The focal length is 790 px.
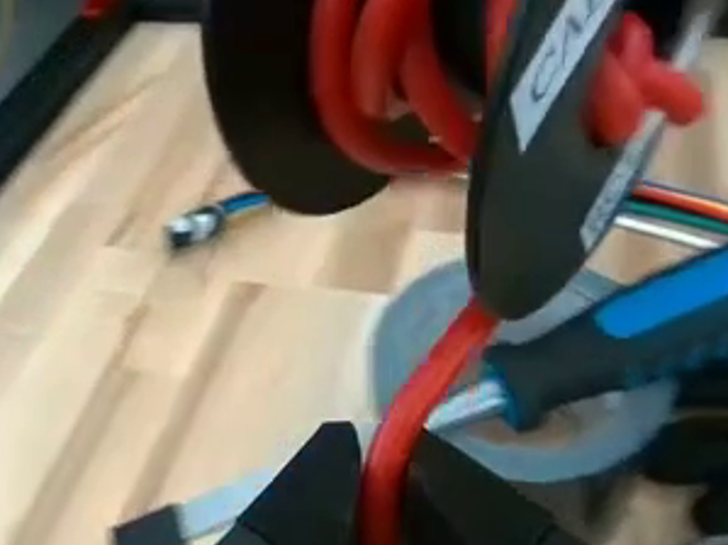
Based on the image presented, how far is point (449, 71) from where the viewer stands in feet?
0.313

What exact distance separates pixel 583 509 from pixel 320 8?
22.9 cm

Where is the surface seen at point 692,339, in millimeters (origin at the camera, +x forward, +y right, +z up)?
(258, 102, -22)

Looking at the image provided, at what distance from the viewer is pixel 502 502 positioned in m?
0.077

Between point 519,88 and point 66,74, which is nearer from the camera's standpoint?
point 519,88

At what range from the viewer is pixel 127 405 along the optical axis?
37.7 centimetres

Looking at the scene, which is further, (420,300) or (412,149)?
(420,300)

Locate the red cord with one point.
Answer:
(407, 25)

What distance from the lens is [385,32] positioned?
0.296ft

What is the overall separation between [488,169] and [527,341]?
0.199m

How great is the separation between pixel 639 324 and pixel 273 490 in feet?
0.667

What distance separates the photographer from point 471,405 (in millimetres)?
265

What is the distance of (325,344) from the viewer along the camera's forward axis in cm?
40.1

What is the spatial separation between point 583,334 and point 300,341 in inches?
6.81

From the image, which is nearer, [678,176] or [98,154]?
[678,176]

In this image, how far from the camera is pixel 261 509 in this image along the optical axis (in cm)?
7.4

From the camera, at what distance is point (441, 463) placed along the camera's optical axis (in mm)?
88

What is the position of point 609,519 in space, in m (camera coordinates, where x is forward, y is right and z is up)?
(0.303, 0.092, -0.094)
